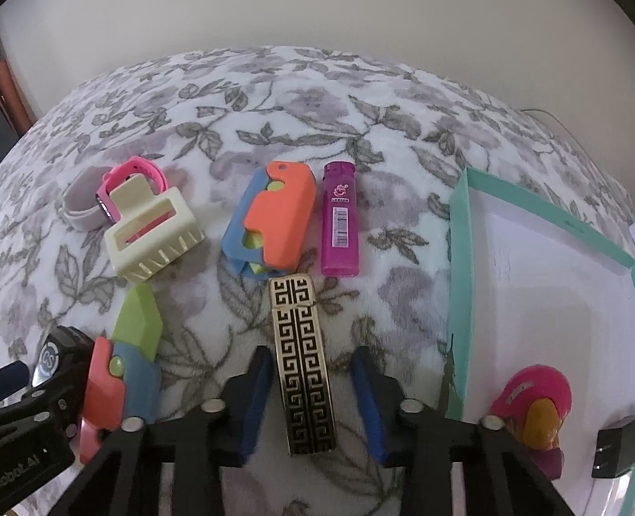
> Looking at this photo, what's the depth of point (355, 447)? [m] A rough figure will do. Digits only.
0.10
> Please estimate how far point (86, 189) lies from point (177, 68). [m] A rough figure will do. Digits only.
0.30
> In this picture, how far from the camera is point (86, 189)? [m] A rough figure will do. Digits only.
0.16
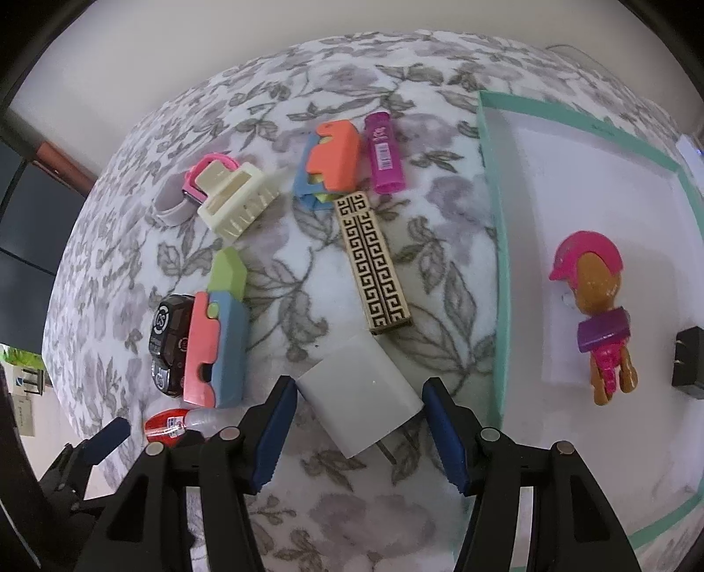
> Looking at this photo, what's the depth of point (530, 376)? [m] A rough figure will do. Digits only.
0.11
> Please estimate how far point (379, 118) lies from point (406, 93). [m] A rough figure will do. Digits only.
0.06
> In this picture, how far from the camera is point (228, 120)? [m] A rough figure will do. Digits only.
0.24
